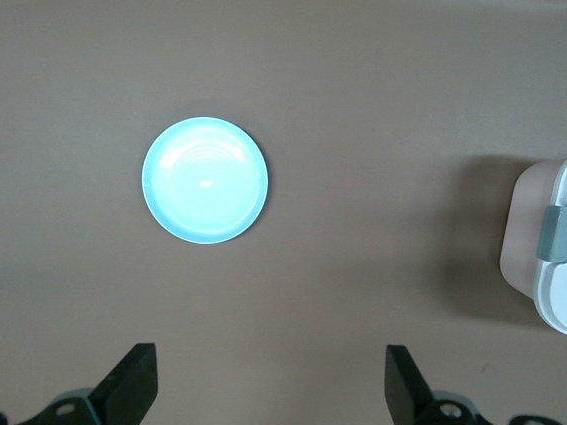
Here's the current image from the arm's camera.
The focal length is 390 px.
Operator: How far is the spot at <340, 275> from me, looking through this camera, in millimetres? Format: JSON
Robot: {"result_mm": 601}
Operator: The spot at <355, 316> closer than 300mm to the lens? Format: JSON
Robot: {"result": false}
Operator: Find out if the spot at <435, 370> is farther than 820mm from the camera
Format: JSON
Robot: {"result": false}
